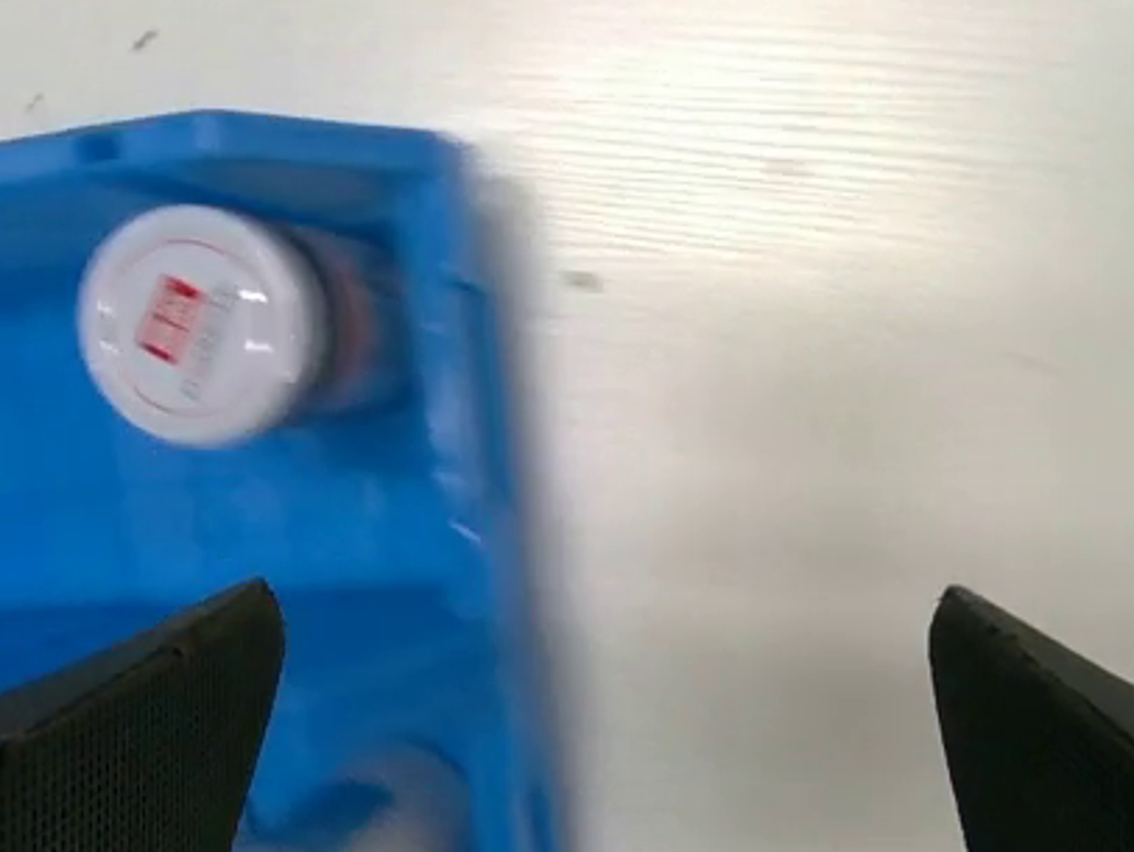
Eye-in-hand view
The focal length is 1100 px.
Set the gripper width for the jar lid: how wide is it? Answer in inches. Just the number.
2.5
What depth does the camera see the jar lid at? Answer in inches. Just the number.
10.9
